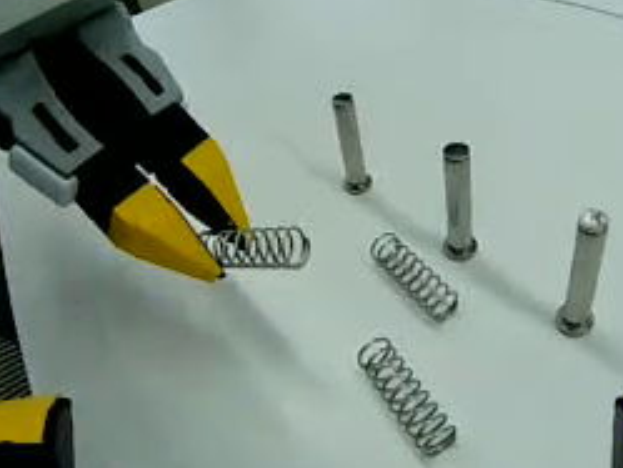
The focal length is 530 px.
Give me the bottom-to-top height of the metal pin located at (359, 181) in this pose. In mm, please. 58
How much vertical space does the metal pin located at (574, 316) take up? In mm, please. 60
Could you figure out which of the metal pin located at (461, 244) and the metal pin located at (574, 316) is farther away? metal pin located at (461, 244)
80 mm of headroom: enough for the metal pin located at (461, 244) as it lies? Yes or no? Yes
